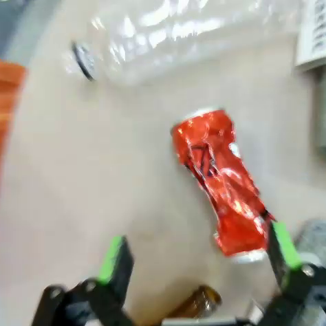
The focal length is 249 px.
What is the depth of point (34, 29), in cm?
116.4
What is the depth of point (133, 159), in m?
0.24
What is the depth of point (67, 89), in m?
0.24
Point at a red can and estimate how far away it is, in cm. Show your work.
Position in the image: (221, 186)
Edge pixels: (194, 115), (255, 255)
Size in pixels = sqrt((255 - 194)^2 + (255 - 115)^2) = 153 px
Actual size ≈ 12.0 cm
Distance from the camera = focal length * actual size / size in pixels = 249 * 12.0 / 153 = 19.5 cm
